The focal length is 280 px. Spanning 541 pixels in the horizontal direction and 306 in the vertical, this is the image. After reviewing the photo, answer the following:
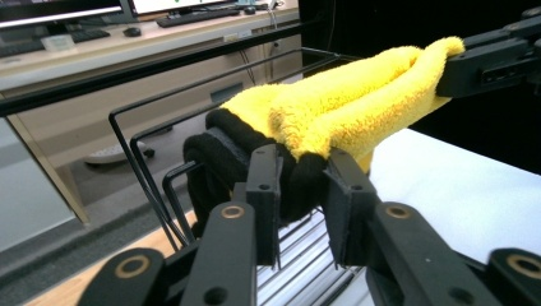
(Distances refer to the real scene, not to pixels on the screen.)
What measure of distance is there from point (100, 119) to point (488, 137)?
5.384 ft

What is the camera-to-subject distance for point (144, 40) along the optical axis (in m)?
1.19

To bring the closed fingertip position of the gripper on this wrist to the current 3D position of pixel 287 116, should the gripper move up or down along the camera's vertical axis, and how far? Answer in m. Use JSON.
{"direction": "up", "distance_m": 0.021}

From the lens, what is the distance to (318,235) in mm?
415

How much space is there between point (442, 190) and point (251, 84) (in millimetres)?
1331

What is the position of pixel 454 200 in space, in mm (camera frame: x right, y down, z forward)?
(299, 77, 446)

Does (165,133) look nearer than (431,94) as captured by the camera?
No

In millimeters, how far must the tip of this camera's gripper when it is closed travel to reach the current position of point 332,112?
29

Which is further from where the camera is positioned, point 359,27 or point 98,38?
point 359,27

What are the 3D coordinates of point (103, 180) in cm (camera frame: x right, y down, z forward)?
(-97.2, 15.9, 160.4)

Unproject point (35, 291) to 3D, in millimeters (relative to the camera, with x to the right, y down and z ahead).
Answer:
(-916, 537, 1070)

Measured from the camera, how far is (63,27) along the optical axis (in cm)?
136.9

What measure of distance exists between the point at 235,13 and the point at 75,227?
136.6cm

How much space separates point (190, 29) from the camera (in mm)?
1297

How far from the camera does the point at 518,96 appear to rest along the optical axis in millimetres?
978

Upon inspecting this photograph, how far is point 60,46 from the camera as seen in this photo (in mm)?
1090

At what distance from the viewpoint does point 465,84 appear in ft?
0.51

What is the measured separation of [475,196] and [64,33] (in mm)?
1794

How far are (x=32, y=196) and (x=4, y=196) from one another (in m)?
0.08

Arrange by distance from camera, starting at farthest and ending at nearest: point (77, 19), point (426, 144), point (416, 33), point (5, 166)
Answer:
point (77, 19) > point (416, 33) > point (5, 166) > point (426, 144)

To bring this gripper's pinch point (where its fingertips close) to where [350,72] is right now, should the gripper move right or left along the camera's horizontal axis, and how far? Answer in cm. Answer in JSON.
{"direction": "right", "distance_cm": 3.1}

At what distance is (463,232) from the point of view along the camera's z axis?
39.5 cm

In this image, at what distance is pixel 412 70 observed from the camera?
144mm

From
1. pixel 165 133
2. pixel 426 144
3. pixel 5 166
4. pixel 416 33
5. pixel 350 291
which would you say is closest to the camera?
pixel 350 291

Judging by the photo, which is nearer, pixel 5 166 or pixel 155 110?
pixel 5 166

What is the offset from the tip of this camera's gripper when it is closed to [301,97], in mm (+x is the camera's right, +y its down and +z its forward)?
(3, -31, 1)

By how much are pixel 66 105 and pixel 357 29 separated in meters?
1.36
